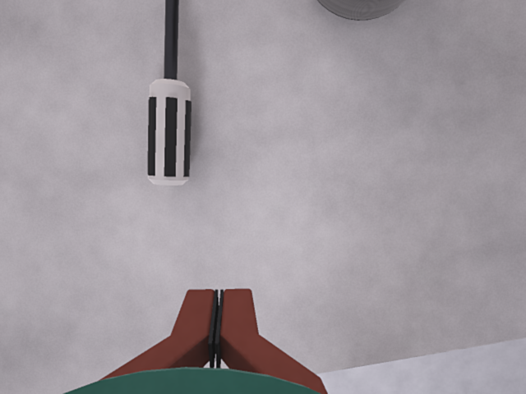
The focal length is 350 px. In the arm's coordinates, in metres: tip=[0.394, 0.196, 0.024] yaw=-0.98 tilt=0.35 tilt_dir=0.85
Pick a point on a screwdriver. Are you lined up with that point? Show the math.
Screwdriver: at (169, 113)
Going straight down, the gripper lands at: (245, 242)
Gap right in the picture ~ -0.038 m
Gap up in the picture ~ 0.075 m
Picture right, in the arm's axes = (cos(yaw), sin(yaw)) = (cos(-0.98), sin(-0.98)) = (0.557, -0.830)
Picture up, in the arm's axes = (-sin(yaw), cos(yaw)) = (0.830, 0.557)
Move = gap right * picture right + gap up * picture up = -0.038 * (0.557, -0.830) + 0.075 * (0.830, 0.557) = (0.041, 0.073) m
New position = tip + move = (0.394, 0.196) + (0.041, 0.073) = (0.435, 0.269) m
Distance to move = sqrt(0.041**2 + 0.073**2) = 0.084 m
Lined up (within 0.02 m)? 0.084 >= 0.02, so no
